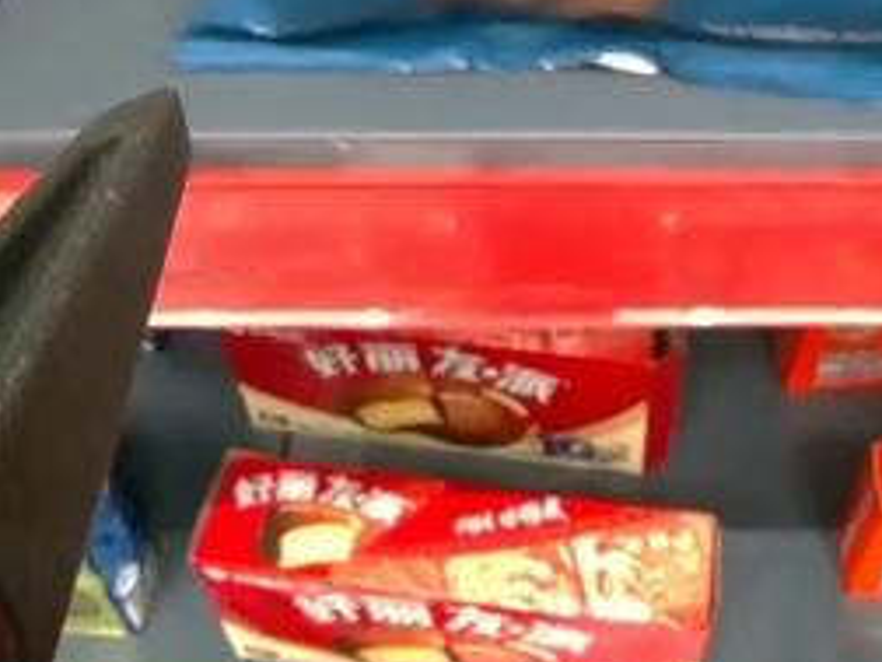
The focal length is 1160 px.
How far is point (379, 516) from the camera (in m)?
0.497
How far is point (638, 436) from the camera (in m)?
0.577
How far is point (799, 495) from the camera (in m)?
0.590
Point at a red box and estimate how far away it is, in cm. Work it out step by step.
Pixel: (530, 593)
Edge pixels: (192, 551), (713, 620)
Size in pixels = sqrt((713 - 192)^2 + (620 - 551)^2) = 526 px
True size ≈ 22.1 cm
Depth = focal length * true size / size in pixels = 1160 * 22.1 / 526 = 48.7 cm
